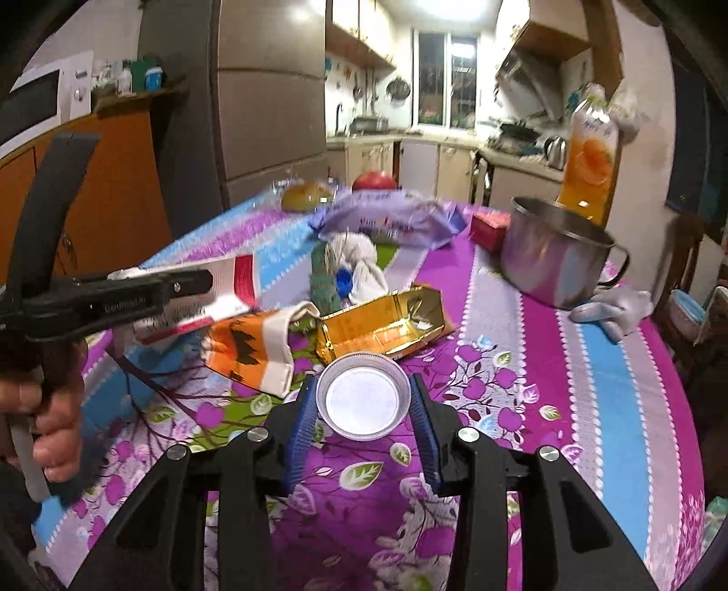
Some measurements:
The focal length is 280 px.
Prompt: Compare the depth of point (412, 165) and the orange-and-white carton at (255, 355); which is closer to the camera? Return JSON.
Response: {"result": "orange-and-white carton at (255, 355)"}

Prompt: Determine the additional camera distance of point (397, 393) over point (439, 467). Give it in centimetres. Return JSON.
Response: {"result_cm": 5.4}

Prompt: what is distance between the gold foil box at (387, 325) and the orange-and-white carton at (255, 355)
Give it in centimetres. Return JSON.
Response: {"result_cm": 9.9}

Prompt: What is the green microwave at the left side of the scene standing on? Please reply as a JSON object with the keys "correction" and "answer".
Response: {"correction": "The microwave is white, not green.", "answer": "a brown wooden cabinet"}

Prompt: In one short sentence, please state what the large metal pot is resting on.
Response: The large metal pot is on the table, which is covered with a patterned tablecloth.

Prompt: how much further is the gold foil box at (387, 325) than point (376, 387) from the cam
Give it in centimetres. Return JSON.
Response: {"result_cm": 8.5}

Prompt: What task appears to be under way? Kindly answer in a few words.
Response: Gripping a round, white-topped object.

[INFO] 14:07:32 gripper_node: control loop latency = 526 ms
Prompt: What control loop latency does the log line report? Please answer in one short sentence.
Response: The reported control loop latency is 526 ms.

